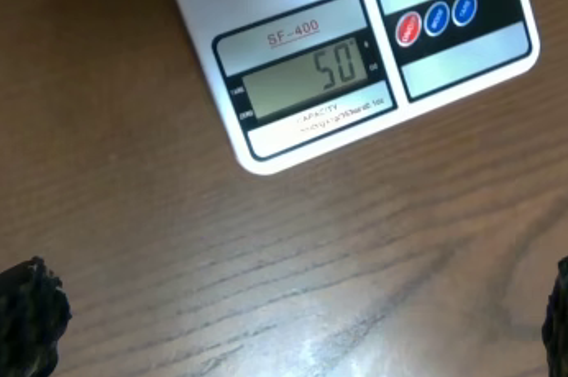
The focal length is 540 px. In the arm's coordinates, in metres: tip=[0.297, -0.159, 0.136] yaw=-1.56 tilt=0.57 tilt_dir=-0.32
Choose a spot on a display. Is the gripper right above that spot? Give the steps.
Display: at (317, 72)
Going straight down, the gripper lands at: (239, 213)
Error right in the image ~ 0.030 m
Error up in the image ~ 0.060 m
Image right, in the arm's axes = (cos(yaw), sin(yaw)) = (cos(-1.56), sin(-1.56)) = (0.011, -1.000)
Image up, in the arm's axes = (-sin(yaw), cos(yaw)) = (1.000, 0.011)
Move = error right * image right + error up * image up = 0.030 * (0.011, -1.000) + 0.060 * (1.000, 0.011) = (0.060, -0.029) m
New position = tip + move = (0.297, -0.159) + (0.060, -0.029) = (0.357, -0.188) m
Distance to move = sqrt(0.060**2 + (-0.029)**2) = 0.067 m
Lined up (within 0.02 m)? 0.067 >= 0.02, so no
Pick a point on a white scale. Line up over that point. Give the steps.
White scale: at (358, 7)
Going straight down, the gripper lands at: (239, 213)
Error right in the image ~ 0.046 m
Error up in the image ~ 0.089 m
Image right, in the arm's axes = (cos(yaw), sin(yaw)) = (cos(-1.56), sin(-1.56)) = (0.011, -1.000)
Image up, in the arm's axes = (-sin(yaw), cos(yaw)) = (1.000, 0.011)
Move = error right * image right + error up * image up = 0.046 * (0.011, -1.000) + 0.089 * (1.000, 0.011) = (0.090, -0.045) m
New position = tip + move = (0.297, -0.159) + (0.090, -0.045) = (0.387, -0.204) m
Distance to move = sqrt(0.090**2 + (-0.045)**2) = 0.101 m
Lined up before the move (within 0.02 m)? 0.101 >= 0.02, so no
